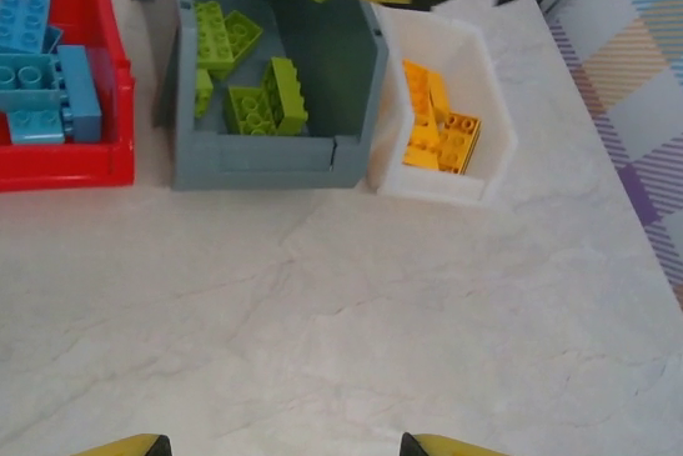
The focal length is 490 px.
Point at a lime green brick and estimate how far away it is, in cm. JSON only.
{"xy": [205, 86], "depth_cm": 38.1}
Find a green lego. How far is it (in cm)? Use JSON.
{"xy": [216, 55], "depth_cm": 39.8}
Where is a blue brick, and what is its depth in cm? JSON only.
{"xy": [19, 26], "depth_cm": 32.8}
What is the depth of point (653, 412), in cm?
47.4
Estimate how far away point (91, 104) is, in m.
0.338
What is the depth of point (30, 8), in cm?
33.3
